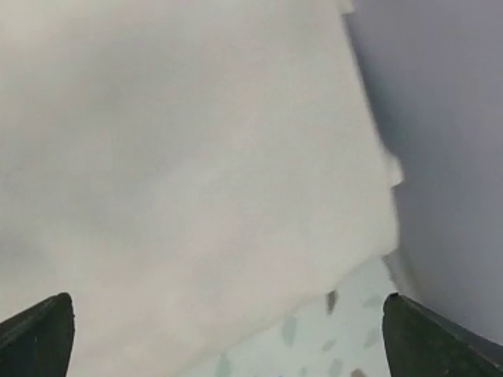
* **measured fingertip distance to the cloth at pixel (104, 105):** 13 cm
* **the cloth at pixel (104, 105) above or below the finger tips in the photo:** above
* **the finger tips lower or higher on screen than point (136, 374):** higher
